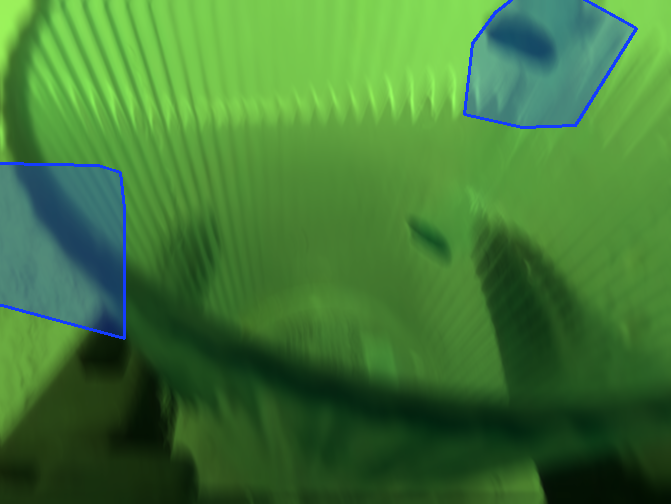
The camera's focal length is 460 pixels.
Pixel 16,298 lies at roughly 150 mm from the camera.
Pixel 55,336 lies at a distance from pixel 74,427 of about 98 mm.
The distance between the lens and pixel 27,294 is 152 mm.
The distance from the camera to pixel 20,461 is 59 mm.
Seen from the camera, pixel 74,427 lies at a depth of 65 mm.
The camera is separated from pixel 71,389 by 70 mm.
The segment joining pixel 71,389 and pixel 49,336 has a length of 92 mm.
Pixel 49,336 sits 145 mm from the camera.
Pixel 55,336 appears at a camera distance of 145 mm.
